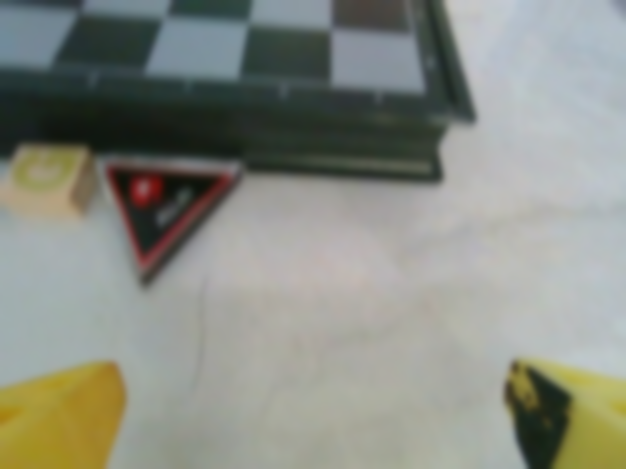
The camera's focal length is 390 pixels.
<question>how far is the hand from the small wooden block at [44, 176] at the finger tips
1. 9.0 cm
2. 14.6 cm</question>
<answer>2.</answer>
